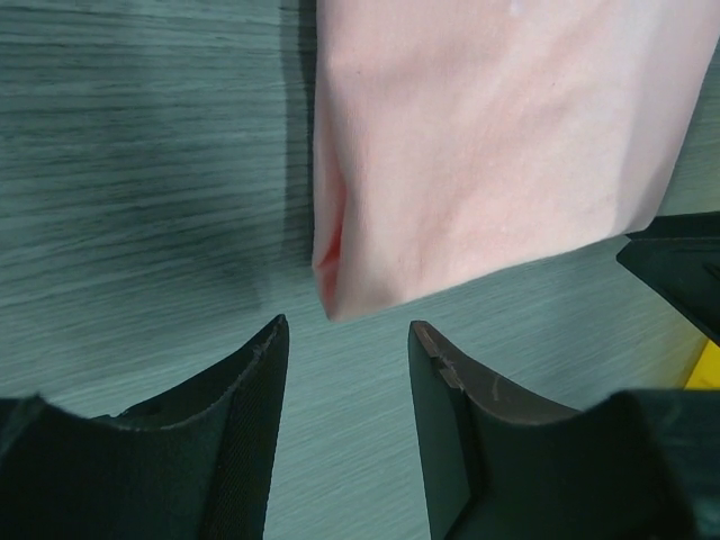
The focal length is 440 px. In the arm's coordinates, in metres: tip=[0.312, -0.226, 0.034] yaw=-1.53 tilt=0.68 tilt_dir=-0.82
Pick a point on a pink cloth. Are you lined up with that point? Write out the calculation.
Pink cloth: pixel (496, 134)
Spot straight below the gripper: (346, 322)
Gap right in the picture ≈ 0.062 m
Gap up in the picture ≈ 0.058 m
Picture right, in the arm's axes = (cos(yaw), sin(yaw)) = (cos(-1.53), sin(-1.53)) = (0.041, -0.999)
Picture up, in the arm's axes = (-sin(yaw), cos(yaw)) = (0.999, 0.041)
Move = gap right × picture right + gap up × picture up = 0.062 × (0.041, -0.999) + 0.058 × (0.999, 0.041) = (0.060, -0.060) m
Goal = tip + move = (0.312, -0.226) + (0.060, -0.060) = (0.372, -0.286) m
Length of the move = √(0.060² + (-0.060)²) = 0.085 m
Lined up (within 0.02 m)? 0.085 ≥ 0.02, so no
